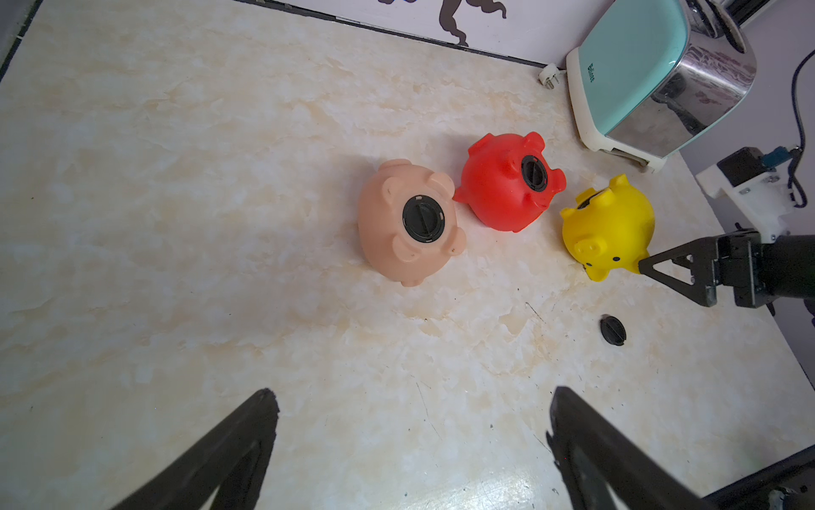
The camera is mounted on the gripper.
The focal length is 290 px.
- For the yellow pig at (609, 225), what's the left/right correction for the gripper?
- Right: 25.1 centimeters
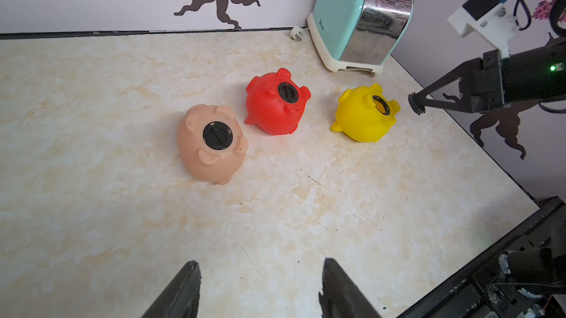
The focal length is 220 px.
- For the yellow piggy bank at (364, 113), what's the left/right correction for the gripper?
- Right: 20.5 centimeters
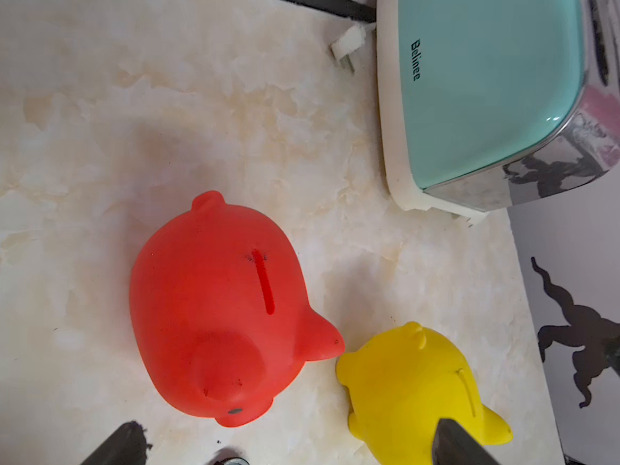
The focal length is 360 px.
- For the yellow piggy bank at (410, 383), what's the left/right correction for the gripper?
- Right: 9.5 centimeters
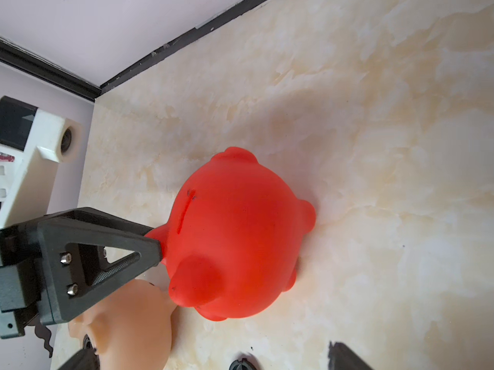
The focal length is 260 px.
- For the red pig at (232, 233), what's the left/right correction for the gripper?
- Right: 1.2 centimeters
